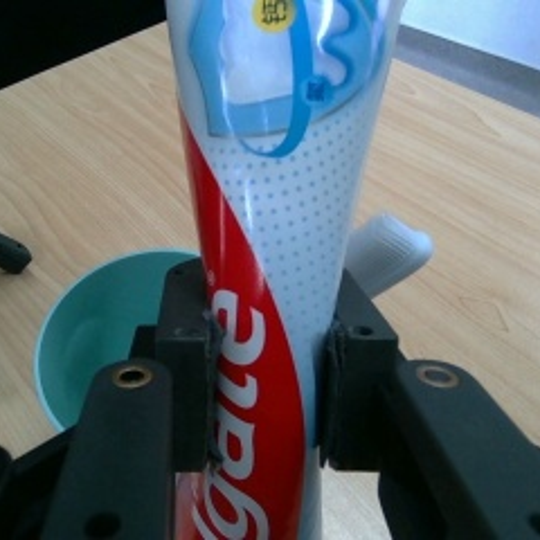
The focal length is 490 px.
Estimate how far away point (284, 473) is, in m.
0.083
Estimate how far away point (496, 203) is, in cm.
34.5
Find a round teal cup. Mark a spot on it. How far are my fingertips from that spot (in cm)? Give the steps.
Where the fingertips would meet: pixel (249, 307), depth ≈ 11.2 cm
Round teal cup: pixel (111, 302), depth ≈ 20.8 cm
Forward = object depth - fingertip depth = 20.8 - 11.2 = 9.6 cm
Right of the fingertips ≈ -5.1 cm
Down from the fingertips ≈ 0.5 cm
Total distance = √(forward² + right² + down²) = √(9.6² + (-5.1)² + 0.5²) = 10.9 cm
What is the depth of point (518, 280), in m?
0.302
